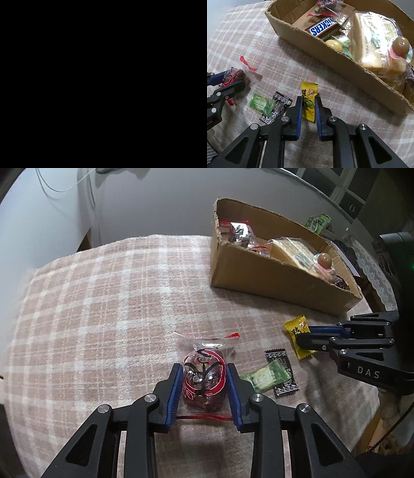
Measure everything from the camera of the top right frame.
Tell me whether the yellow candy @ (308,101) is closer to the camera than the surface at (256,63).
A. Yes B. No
A
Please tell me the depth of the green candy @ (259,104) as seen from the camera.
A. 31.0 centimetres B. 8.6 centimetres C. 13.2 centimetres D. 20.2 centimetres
C
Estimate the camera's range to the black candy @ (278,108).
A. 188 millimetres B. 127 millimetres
B
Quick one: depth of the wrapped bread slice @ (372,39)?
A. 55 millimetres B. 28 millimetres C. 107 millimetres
C
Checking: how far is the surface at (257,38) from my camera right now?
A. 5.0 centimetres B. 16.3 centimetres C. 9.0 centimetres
B
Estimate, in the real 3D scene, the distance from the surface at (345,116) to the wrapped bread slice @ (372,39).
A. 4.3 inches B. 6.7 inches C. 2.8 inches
A
